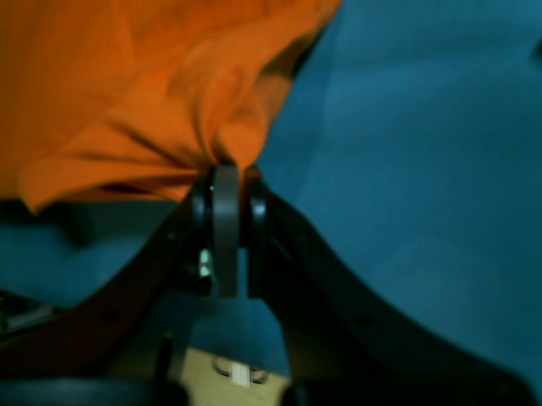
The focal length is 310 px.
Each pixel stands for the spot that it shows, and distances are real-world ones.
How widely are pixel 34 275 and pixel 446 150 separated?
0.970ft

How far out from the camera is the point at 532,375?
0.447ft

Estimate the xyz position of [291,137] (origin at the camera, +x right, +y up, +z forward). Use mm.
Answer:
(10, 35, 168)

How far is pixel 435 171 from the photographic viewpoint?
147 mm

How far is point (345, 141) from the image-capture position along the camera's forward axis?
0.159 m

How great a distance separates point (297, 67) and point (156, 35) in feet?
0.272

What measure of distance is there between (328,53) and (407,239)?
0.100 m

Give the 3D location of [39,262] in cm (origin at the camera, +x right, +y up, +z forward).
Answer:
(-18.7, -4.8, 23.1)

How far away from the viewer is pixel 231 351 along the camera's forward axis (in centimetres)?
17.8

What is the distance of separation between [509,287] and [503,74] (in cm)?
8.9

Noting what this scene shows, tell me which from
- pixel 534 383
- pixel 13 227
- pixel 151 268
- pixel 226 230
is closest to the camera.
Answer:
pixel 151 268

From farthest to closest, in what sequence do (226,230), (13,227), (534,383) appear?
(13,227) → (534,383) → (226,230)

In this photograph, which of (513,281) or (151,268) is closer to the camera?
(151,268)

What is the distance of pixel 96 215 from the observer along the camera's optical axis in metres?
0.212

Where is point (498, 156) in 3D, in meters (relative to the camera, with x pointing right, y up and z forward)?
(0.094, 0.020, 0.140)

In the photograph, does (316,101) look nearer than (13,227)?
Yes

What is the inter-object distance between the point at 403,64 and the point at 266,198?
0.103m

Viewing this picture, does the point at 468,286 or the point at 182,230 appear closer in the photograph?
the point at 182,230

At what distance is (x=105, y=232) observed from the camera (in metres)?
0.210

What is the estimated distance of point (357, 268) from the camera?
15.7cm

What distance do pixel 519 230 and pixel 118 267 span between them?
22.1 centimetres

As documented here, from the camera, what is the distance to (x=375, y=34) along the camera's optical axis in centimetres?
15.5

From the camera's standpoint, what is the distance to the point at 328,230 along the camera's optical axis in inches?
6.36
